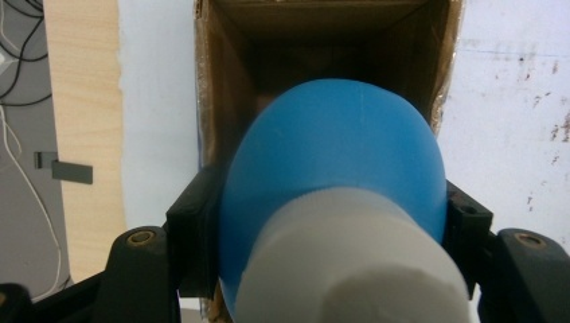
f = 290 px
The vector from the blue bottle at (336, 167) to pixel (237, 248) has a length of 3.3 cm.
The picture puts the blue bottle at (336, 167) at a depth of 7.0 cm.
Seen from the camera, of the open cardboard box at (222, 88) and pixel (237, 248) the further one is the open cardboard box at (222, 88).
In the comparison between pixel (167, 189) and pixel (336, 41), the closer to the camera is pixel (336, 41).
